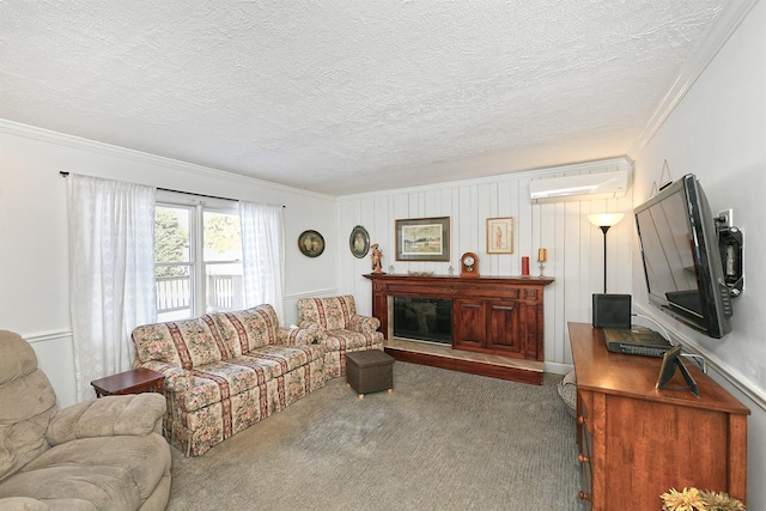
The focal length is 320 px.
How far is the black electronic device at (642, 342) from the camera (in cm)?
183.4
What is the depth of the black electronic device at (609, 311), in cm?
241.8
